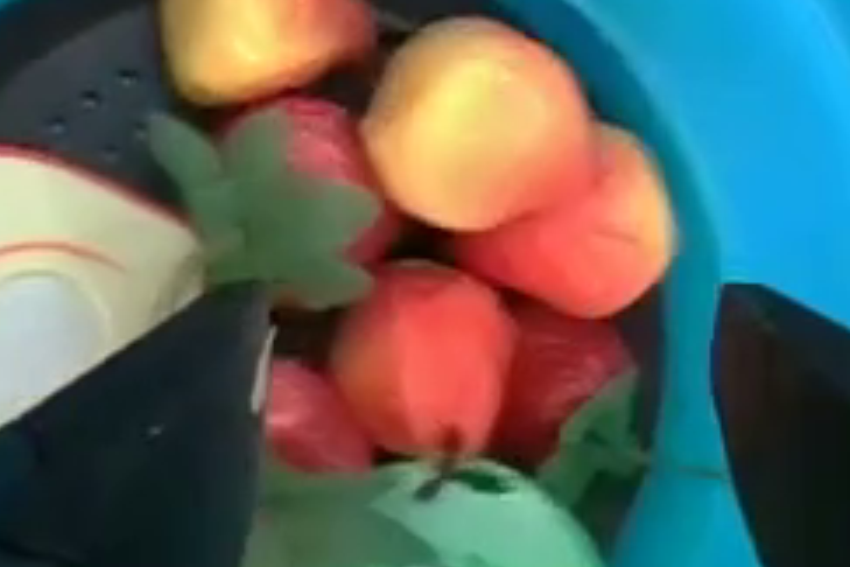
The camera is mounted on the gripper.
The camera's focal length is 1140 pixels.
<question>Which way would a fan aimed from the orange-red fruit at column 473, row 127 at the red strawberry at column 320, row 442 push the air, right or left as seen by the camera?
(A) right
(B) left</question>
<answer>(B) left</answer>
<question>Would choosing the orange-red fruit at column 473, row 127 be an error if the request was for whichever of the orange-red fruit at column 473, row 127 and the red strawberry at column 320, row 442 is further right in the image?
(A) no
(B) yes</question>
<answer>(A) no</answer>
